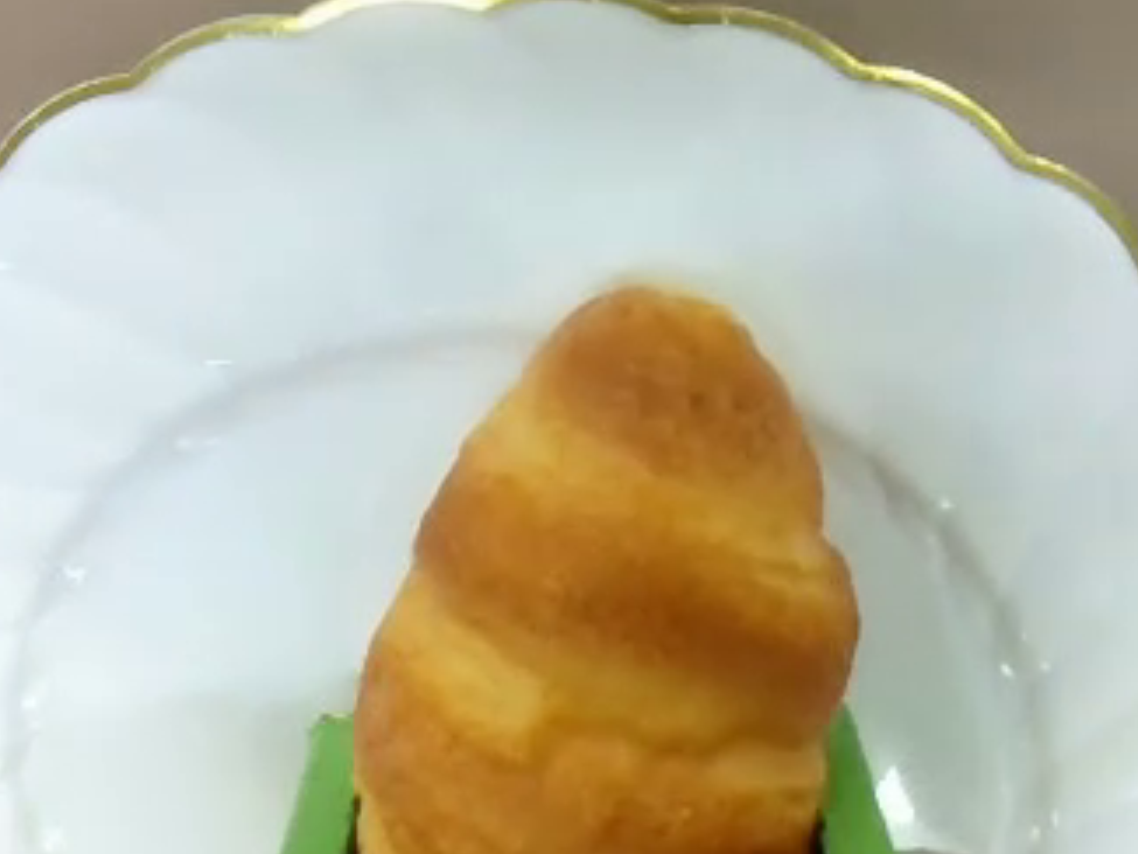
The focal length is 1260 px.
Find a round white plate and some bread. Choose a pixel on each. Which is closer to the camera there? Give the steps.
Round white plate: at (120, 435), depth: about 14.8 cm
Bread: at (611, 652), depth: about 12.0 cm
Depths: 12.0 < 14.8
Answer: bread
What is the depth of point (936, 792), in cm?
15.4
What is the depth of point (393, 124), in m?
0.129
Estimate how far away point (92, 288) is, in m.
0.140
